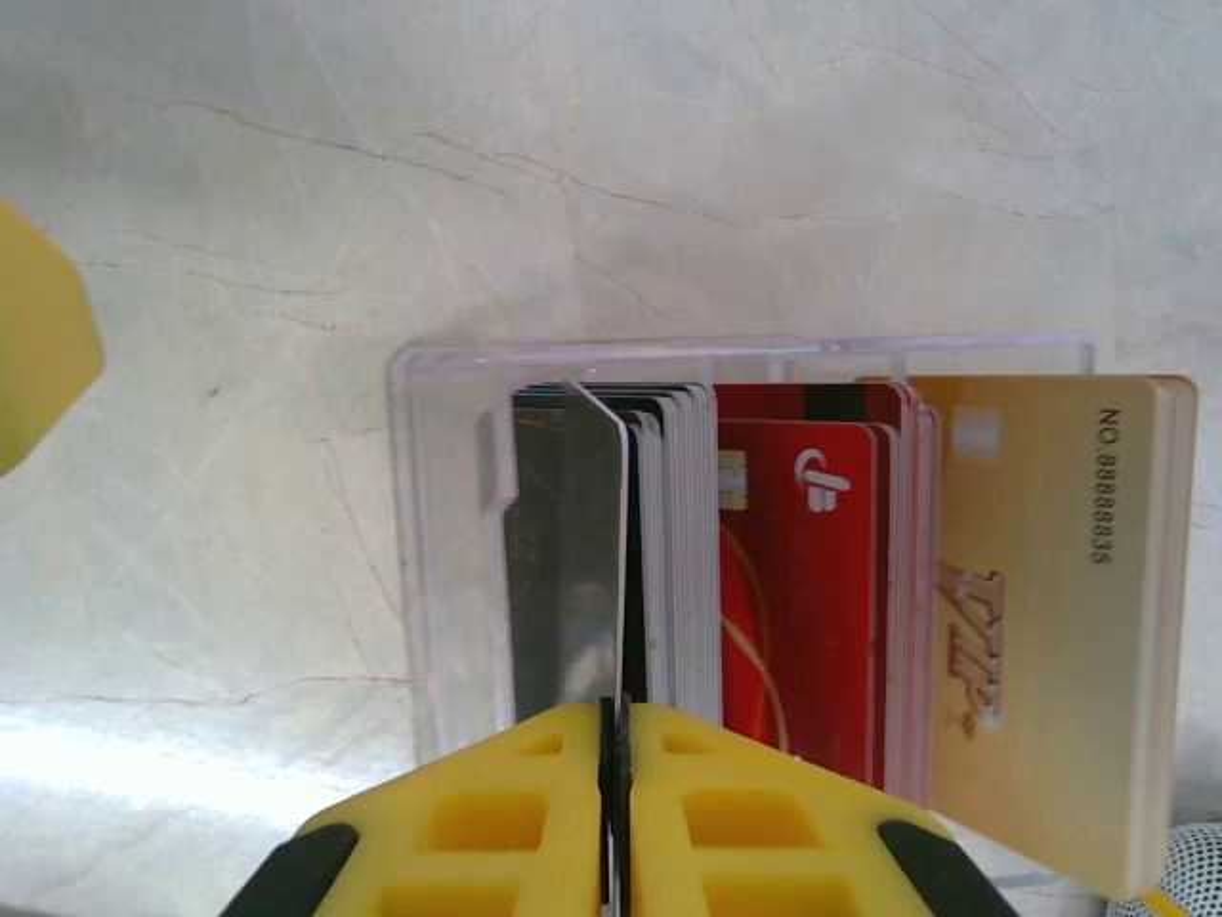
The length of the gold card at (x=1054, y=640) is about 7.9 cm.
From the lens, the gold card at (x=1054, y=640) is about 11.8 cm away.
